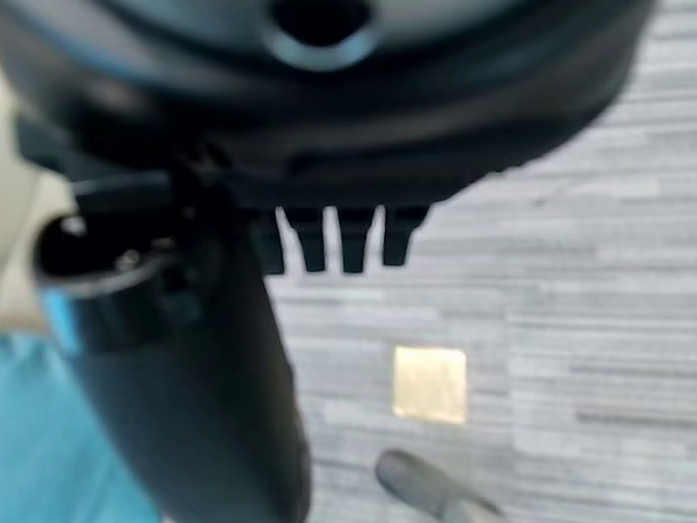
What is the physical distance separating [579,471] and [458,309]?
292 mm

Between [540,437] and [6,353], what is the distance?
831 mm

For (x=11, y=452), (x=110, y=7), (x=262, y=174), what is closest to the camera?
(x=110, y=7)

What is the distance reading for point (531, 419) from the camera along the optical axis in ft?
1.73

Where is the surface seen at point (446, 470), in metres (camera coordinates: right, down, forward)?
(0.156, 0.332, 0.532)

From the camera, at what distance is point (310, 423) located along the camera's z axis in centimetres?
62.8

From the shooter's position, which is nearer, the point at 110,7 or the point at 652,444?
the point at 110,7

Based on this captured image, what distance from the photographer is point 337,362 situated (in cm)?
65.3

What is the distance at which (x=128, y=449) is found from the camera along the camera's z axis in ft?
0.26

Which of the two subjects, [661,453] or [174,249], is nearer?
[174,249]

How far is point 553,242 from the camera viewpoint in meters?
0.61

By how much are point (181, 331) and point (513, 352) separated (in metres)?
0.61

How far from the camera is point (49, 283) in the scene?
58 millimetres

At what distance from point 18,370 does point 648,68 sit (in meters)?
1.20

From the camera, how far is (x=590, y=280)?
57.1 centimetres

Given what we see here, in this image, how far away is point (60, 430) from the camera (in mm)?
505

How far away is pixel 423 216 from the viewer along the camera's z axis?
10.6cm

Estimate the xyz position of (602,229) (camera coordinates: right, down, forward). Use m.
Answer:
(0.440, -0.055, 0.594)

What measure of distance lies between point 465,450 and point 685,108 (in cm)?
71.7

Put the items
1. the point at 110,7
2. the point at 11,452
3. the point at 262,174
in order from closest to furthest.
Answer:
the point at 110,7
the point at 262,174
the point at 11,452

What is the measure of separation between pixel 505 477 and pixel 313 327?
410 millimetres

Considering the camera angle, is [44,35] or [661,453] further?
[661,453]

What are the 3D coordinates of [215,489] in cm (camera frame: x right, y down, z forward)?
(-3.5, 6.0, 8.8)
